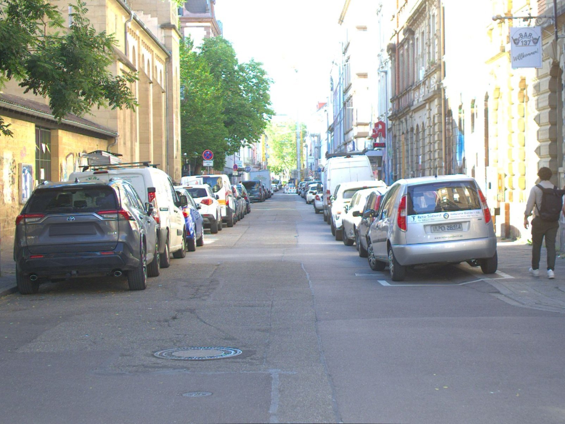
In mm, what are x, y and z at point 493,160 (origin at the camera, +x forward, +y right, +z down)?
(34015, 5954, -1431)

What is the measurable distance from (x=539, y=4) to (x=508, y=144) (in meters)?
5.30

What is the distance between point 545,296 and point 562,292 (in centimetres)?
54

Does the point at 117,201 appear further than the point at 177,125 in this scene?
No

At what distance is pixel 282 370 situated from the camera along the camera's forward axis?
9767mm

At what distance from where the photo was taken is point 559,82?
2500 centimetres

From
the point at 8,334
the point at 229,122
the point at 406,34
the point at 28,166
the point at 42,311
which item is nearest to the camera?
the point at 8,334

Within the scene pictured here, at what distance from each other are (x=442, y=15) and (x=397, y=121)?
701 inches

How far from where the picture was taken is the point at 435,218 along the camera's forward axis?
18.7 m

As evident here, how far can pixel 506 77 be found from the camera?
99.7 ft

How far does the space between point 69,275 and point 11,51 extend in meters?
3.78

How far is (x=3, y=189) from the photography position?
28228 millimetres

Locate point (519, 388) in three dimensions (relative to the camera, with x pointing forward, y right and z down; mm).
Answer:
(8841, 1734, 1282)

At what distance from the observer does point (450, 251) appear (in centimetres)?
1857

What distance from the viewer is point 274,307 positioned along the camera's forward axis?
15.2 metres

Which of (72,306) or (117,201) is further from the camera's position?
(117,201)

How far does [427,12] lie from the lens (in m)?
48.2

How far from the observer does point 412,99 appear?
188 feet

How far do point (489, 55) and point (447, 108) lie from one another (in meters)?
7.35

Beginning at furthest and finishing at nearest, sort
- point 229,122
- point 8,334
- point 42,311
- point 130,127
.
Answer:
1. point 229,122
2. point 130,127
3. point 42,311
4. point 8,334

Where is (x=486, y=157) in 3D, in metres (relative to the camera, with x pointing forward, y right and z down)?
(36.07, 6.08, -1.63)

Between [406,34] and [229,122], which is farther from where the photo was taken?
[229,122]

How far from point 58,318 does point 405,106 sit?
155 ft
